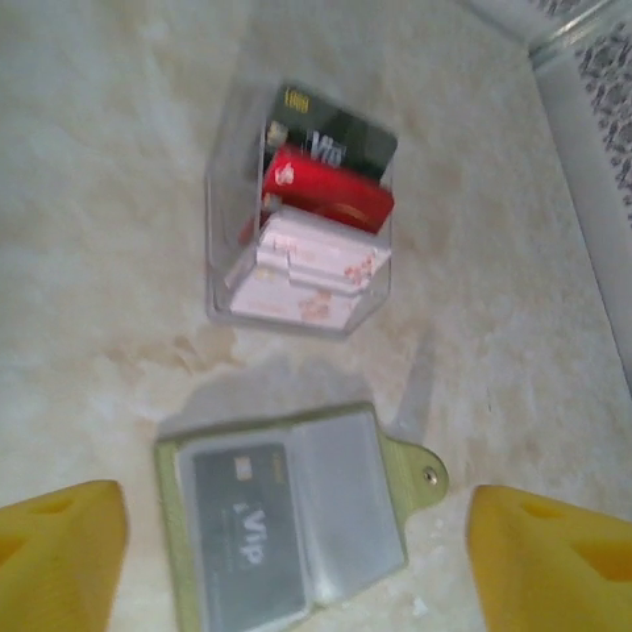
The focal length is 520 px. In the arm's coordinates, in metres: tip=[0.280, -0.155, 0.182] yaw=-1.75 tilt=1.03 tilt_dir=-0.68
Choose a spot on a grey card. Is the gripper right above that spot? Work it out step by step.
Grey card: pixel (238, 537)
Where the gripper would land: (43, 521)
Gap right in the picture ≈ 0.090 m
Gap up in the picture ≈ -0.005 m
Picture right, in the arm's axes = (cos(yaw), sin(yaw)) = (cos(-1.75), sin(-1.75)) = (-0.178, -0.984)
Picture up, in the arm's axes = (-sin(yaw), cos(yaw)) = (0.984, -0.178)
Move = gap right * picture right + gap up * picture up = 0.090 * (-0.178, -0.984) + (-0.005) * (0.984, -0.178) = (-0.021, -0.088) m
Goal = tip + move = (0.280, -0.155) + (-0.021, -0.088) = (0.259, -0.243) m
Length of the move = sqrt((-0.021)^2 + (-0.088)^2) = 0.090 m
Lined up (within 0.02 m)? 0.090 >= 0.02, so no
